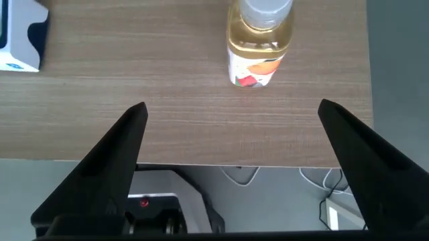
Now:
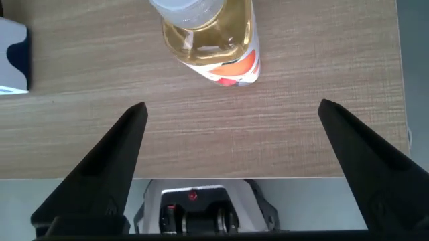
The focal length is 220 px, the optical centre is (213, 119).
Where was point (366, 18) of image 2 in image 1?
[349, 49]
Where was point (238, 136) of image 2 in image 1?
[247, 129]
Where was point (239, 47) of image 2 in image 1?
[283, 49]
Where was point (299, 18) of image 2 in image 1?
[301, 42]
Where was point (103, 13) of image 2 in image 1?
[131, 11]
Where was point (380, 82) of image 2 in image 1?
[356, 97]
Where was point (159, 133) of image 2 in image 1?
[174, 122]
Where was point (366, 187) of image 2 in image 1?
on the gripper
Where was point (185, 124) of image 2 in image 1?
[200, 115]
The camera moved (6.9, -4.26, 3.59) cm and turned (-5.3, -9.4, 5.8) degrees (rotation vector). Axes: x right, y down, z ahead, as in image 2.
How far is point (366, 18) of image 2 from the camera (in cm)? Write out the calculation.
In image 1: (349, 49)
Lens distortion: small
Corrected for the turn = (349, 49) rotated by (5.3, 9.4, -5.8) degrees = (402, -3)
Shift in x = 402 - 366 = 36 px
Pixels from centre = 402 - 213 = 189 px
Depth = (focal length * move right - pixels from centre * move ahead) / shift = (220 * 6.9 - 189 * 3.59) / 36 = (1518 - 678.51) / 36 = 839.49 / 36 = 23.3 cm
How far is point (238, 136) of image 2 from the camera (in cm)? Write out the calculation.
In image 1: (247, 129)
Lens distortion: small
Corrected for the turn = (247, 129) rotated by (5.3, 9.4, -5.8) degrees = (285, 103)
Shift in x = 285 - 238 = 47 px
Pixels from centre = 285 - 213 = 72 px
Depth = (focal length * move right - pixels from centre * move ahead) / shift = (220 * 6.9 - 72 * 3.59) / 47 = (1518 - 258.48) / 47 = 1259.52 / 47 = 26.8 cm
